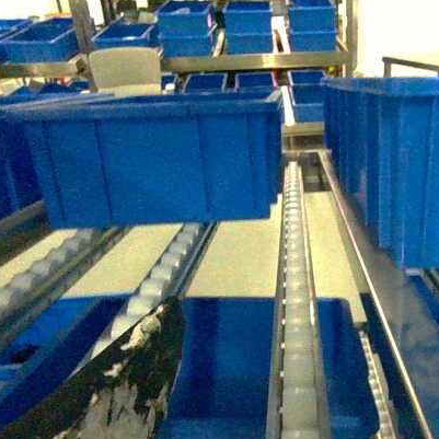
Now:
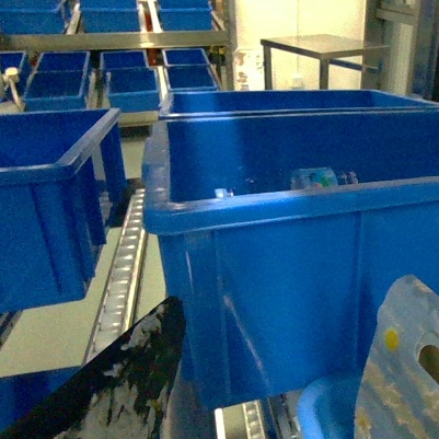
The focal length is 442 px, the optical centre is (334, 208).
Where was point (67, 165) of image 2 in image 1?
[272, 102]
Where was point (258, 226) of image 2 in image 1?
out of view
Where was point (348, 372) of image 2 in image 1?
out of view
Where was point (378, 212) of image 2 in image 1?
out of view
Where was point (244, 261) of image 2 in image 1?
out of view
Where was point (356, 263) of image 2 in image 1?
out of view
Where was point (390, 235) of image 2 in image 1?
out of view
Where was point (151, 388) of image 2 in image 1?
on the gripper
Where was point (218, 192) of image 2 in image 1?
hidden
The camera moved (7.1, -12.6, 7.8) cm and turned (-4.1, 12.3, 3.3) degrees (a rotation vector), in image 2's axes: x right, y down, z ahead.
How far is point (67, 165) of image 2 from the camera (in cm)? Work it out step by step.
Same point in image 1: (272, 102)
Lens distortion: small
With the camera's turn undone = (272, 102) rotated by (4.1, -12.3, -3.3) degrees = (161, 68)
Shift in y = 68 - 165 = -97 px
Pixels from centre = 68 - 208 = -140 px
Depth = (focal length * move down - pixels from centre * move ahead) / shift = (442 * (-12.6) - (-140) * 7.8) / (-97) = (-5569.2 - (-1092)) / (-97) = -4477.2 / (-97) = 46.2 cm
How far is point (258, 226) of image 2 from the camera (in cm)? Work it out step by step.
Same point in image 1: out of view, so can't triangulate
Depth ≈ 28.2 cm
